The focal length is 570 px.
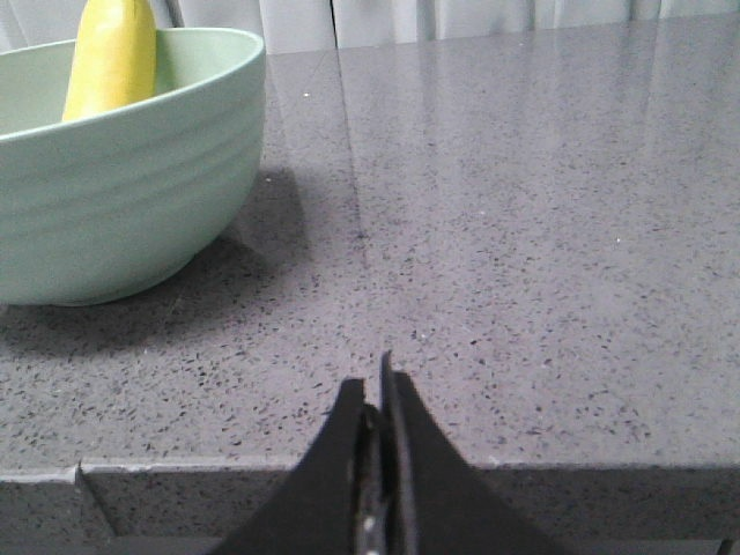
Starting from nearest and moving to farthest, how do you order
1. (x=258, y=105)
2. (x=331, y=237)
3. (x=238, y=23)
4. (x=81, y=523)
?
1. (x=81, y=523)
2. (x=258, y=105)
3. (x=331, y=237)
4. (x=238, y=23)

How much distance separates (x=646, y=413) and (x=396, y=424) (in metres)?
0.129

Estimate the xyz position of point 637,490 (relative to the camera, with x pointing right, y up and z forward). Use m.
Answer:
(0.082, -0.069, 0.174)

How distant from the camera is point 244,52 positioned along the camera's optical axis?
299 millimetres

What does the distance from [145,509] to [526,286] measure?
0.566 ft

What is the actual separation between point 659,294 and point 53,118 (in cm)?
34.0

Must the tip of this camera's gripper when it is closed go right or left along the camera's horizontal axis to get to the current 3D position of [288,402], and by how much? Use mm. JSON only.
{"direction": "left", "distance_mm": 31}

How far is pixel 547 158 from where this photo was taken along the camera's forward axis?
1.200ft

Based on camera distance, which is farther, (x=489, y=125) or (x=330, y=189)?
(x=489, y=125)

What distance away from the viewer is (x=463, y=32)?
70.5cm

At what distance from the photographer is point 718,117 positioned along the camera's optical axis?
15.60 inches

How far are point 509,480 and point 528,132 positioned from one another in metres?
0.292

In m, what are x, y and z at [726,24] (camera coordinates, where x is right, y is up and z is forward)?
(0.392, 0.260, 0.623)

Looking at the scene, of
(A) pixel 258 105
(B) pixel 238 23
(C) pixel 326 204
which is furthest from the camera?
(B) pixel 238 23

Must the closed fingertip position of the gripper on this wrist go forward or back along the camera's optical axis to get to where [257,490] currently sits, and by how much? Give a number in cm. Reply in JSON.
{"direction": "forward", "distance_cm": 7.1}

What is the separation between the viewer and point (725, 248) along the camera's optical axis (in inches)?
10.26

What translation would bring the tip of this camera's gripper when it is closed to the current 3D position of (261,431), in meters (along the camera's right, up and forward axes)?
(-0.039, -0.025, 0.079)

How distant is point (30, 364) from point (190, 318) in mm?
65

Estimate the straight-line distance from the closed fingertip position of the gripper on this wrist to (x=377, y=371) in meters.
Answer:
0.098

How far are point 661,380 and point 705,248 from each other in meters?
0.097

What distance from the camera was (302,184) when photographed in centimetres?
37.2

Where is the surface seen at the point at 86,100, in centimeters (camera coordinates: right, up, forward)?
(-14.5, 8.5, 29.6)

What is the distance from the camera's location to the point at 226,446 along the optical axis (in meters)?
0.191

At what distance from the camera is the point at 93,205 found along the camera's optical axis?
0.203 metres

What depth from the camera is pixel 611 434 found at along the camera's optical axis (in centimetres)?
18.0

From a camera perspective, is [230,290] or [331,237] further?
[331,237]
